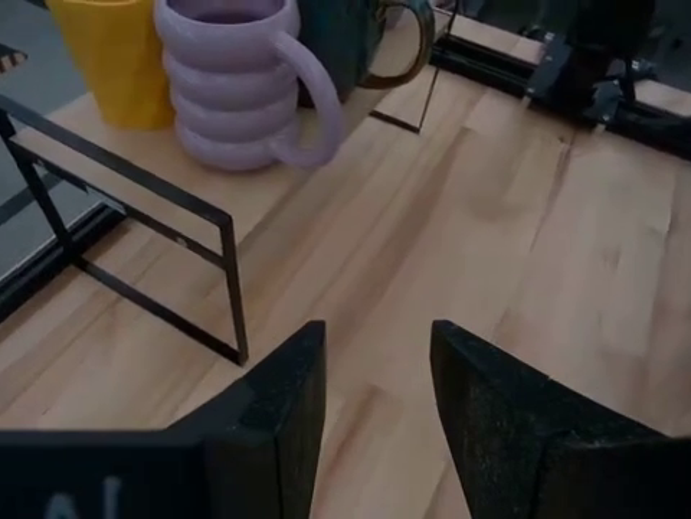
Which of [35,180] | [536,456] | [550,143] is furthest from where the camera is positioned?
[550,143]

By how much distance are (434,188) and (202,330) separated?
1.030ft

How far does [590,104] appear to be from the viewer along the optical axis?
25.96 inches

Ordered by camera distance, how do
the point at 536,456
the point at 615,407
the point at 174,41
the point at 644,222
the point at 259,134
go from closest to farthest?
the point at 536,456
the point at 174,41
the point at 259,134
the point at 615,407
the point at 644,222

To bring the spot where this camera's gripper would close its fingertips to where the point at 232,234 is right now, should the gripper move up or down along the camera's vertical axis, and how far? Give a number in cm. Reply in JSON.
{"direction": "up", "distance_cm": 3.5}

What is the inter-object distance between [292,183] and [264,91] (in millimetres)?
71

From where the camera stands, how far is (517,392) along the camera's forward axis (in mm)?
69

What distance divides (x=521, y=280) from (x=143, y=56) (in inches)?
15.70

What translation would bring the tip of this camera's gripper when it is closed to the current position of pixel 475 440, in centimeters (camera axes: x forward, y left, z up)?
(-2.9, -1.3, -1.1)

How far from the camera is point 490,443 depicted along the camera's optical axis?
74 millimetres

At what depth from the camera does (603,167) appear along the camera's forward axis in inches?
24.28

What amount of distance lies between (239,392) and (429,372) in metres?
0.366

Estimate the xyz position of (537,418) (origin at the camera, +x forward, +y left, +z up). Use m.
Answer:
(0.062, -0.026, -0.021)

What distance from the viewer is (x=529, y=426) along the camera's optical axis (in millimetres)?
62

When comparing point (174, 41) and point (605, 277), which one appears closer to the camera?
point (174, 41)

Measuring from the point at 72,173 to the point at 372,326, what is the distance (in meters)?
0.273

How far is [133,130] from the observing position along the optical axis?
35.1 cm

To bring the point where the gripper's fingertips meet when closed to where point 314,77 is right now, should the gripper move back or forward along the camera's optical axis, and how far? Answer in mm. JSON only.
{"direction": "forward", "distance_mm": 149}

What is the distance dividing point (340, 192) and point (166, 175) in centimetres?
24.7

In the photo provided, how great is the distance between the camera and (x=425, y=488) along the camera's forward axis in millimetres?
356

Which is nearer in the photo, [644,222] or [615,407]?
[615,407]

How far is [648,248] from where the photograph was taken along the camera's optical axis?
0.535 m

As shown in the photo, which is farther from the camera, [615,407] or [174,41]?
[615,407]

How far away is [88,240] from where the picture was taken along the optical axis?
0.456m

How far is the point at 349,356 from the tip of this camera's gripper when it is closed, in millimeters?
315

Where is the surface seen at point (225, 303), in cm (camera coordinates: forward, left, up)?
(43.8, 11.3, -4.1)

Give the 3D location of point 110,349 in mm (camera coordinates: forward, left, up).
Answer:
(399, 203, -78)
